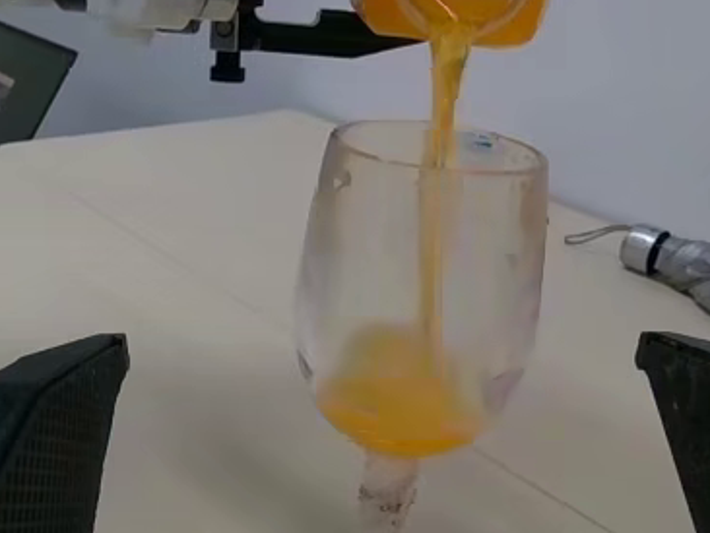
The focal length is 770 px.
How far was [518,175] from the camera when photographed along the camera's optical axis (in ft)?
0.64

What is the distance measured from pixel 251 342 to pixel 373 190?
0.880 ft

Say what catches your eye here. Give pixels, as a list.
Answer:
- translucent orange-yellow drink (439,169)
- clear stemmed wine glass (412,404)

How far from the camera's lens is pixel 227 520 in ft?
1.01

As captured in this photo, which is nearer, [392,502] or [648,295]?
[392,502]

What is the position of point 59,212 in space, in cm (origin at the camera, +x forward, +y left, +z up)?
(59.5, 23.6, 4.3)

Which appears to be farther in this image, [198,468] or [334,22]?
[198,468]

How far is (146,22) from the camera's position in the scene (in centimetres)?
21.6

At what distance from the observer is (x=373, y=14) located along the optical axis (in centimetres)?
23.3

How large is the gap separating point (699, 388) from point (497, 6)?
0.515ft

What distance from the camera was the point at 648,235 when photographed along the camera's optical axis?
614 millimetres

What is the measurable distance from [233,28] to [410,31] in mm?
59

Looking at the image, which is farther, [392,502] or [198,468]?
[198,468]

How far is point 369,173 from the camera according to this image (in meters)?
0.19

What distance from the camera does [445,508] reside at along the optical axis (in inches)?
13.14

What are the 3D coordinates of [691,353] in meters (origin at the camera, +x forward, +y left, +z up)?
(0.094, -0.040, -0.011)

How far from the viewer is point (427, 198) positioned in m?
0.19

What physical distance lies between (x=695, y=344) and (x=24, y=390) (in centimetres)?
7.7
